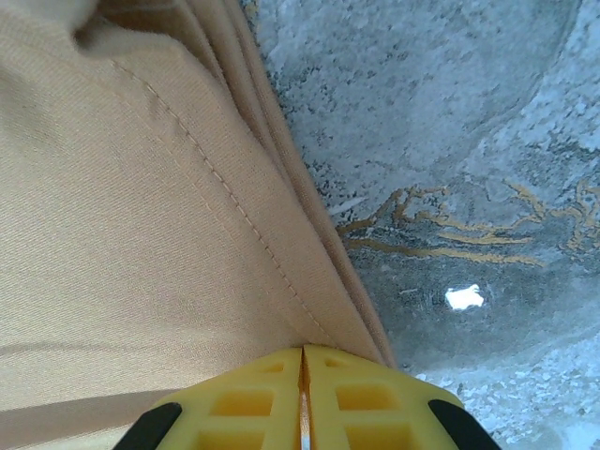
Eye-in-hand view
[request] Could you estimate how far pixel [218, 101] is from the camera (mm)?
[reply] 69
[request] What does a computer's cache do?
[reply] A cache keeps frequently used data close at hand so it can be accessed faster.
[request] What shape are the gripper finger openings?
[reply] The openings in the fingers are roughly rectangular with slanted sides.
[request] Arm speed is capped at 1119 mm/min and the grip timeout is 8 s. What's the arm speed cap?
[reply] 1119 mm/min
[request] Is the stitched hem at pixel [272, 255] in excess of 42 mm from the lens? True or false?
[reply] true
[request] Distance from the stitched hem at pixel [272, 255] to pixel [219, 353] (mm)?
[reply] 35
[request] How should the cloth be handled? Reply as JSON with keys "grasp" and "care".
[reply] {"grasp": "pinch the folded edge", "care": "lift slowly to avoid bunching or snagging"}
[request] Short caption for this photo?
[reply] Tan fabric beneath a yellow gripper
